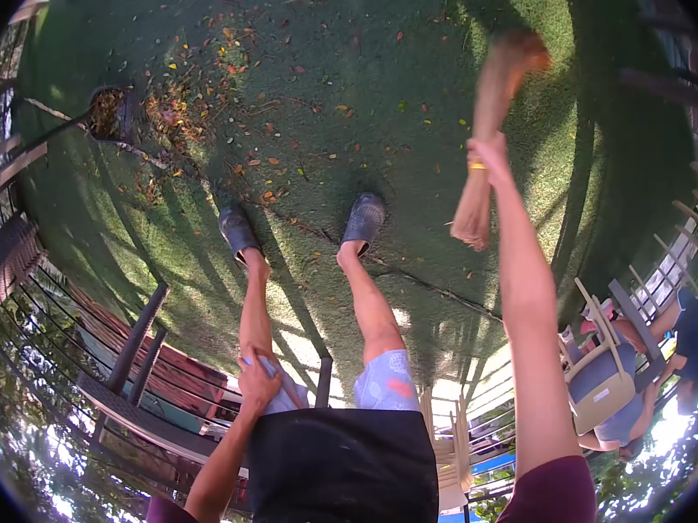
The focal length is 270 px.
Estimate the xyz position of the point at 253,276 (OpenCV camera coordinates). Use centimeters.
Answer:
(-31.6, 5.0, 84.9)

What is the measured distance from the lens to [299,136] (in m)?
0.714

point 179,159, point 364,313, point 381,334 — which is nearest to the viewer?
point 381,334

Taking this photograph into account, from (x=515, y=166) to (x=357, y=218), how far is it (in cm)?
56.7

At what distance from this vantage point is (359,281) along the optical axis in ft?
2.437

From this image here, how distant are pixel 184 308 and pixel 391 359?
1.209 metres

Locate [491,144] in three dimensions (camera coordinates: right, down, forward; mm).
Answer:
(268, -217, 416)

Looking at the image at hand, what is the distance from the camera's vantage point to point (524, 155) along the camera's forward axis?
0.704 m

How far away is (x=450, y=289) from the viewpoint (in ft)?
3.519

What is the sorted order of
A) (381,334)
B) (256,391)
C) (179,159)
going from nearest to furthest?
(256,391)
(381,334)
(179,159)

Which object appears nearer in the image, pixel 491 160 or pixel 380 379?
pixel 491 160

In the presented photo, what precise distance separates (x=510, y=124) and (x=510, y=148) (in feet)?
0.269

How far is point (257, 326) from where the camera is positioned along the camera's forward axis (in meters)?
0.692

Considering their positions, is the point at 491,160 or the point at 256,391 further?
the point at 256,391

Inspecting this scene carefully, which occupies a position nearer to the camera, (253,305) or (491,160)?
(491,160)

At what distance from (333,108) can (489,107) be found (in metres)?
0.424

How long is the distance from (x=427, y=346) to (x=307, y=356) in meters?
0.659

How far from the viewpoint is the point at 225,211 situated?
2.681 feet

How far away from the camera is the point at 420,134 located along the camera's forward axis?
704mm

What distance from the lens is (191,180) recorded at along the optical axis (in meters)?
0.790

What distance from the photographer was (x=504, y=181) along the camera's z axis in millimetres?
373

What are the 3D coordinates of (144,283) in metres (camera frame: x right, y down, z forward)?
(-1.089, 0.125, 1.116)

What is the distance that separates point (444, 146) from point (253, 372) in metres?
0.800
